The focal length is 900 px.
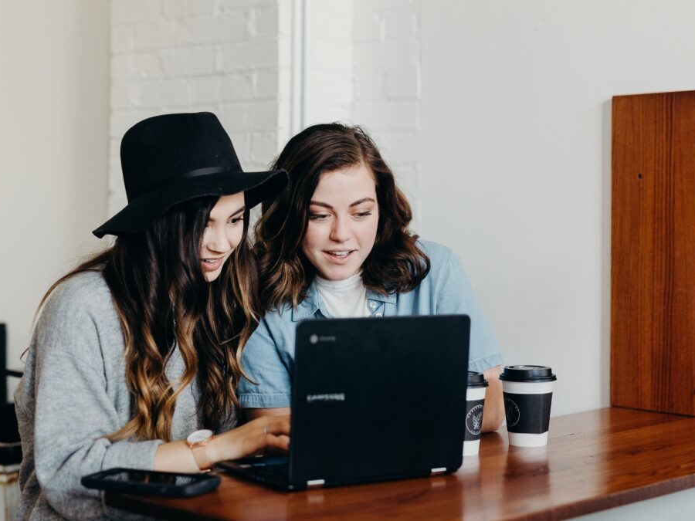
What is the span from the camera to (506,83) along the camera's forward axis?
229 centimetres

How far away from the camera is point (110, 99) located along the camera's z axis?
9.01ft

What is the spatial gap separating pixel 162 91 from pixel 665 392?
1612 millimetres

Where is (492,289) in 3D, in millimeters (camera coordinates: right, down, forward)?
(372, 73, 2312)

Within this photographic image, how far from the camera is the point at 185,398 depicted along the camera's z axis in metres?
1.63

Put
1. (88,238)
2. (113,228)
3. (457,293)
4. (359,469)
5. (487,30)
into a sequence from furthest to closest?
1. (88,238)
2. (487,30)
3. (457,293)
4. (113,228)
5. (359,469)

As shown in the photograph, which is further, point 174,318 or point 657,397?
point 657,397

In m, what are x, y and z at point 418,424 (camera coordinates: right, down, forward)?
(0.10, 0.24, 1.30)

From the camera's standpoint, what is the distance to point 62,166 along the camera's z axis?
119 inches

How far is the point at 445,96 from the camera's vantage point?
7.86 ft

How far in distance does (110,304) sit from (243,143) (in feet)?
3.46

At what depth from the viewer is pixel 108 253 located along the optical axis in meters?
1.63

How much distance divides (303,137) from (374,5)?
0.81 m

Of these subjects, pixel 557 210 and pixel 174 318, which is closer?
pixel 174 318

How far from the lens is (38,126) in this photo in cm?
307

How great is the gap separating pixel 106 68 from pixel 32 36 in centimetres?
39

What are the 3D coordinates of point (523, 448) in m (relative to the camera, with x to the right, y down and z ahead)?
(0.31, 0.33, 1.56)

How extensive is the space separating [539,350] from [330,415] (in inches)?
44.0

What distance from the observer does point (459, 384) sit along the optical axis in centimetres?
132

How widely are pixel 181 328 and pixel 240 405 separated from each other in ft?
0.81

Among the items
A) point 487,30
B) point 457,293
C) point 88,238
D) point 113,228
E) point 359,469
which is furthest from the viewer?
point 88,238

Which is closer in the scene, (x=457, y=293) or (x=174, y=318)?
(x=174, y=318)

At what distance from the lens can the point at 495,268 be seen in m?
2.30
